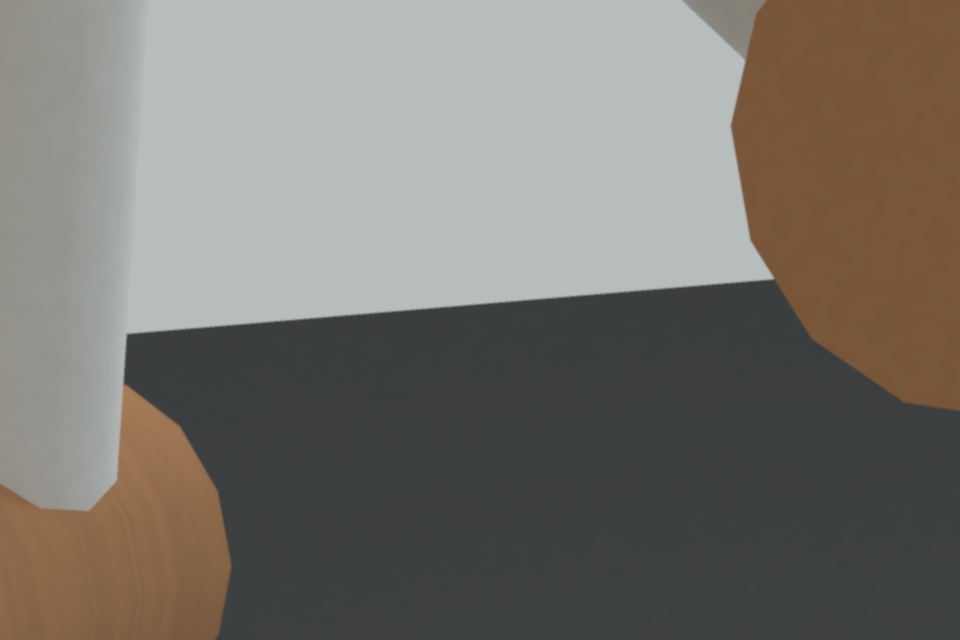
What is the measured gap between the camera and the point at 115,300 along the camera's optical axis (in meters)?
0.827

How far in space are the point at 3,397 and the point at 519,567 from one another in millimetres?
3520

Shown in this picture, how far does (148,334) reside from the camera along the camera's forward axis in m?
5.570

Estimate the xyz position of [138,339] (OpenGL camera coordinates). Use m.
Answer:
(-0.529, -0.030, -5.533)

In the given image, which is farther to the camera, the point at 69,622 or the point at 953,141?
the point at 69,622

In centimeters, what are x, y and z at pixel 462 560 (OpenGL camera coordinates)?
(-2.1, -29.2, -434.4)

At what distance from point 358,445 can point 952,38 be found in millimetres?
4364

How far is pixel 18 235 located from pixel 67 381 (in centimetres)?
3.8

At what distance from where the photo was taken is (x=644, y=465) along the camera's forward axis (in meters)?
4.816

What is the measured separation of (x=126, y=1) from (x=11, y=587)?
0.135 m

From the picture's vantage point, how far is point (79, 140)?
80.4 cm

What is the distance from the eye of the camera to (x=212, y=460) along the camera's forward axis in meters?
4.802

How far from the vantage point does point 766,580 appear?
4281 millimetres

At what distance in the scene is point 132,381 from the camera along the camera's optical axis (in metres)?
5.252

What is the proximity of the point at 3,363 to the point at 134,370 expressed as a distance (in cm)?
453.1

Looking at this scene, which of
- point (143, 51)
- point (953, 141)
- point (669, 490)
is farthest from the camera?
point (669, 490)

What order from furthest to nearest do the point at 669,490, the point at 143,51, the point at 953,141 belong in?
the point at 669,490
the point at 143,51
the point at 953,141

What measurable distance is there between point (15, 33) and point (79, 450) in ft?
0.331

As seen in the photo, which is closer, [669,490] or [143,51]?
[143,51]

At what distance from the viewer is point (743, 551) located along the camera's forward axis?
14.454 feet

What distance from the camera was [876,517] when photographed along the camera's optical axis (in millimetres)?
4574

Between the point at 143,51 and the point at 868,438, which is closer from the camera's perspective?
the point at 143,51

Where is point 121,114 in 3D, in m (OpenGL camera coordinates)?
(-0.082, 0.047, -0.812)
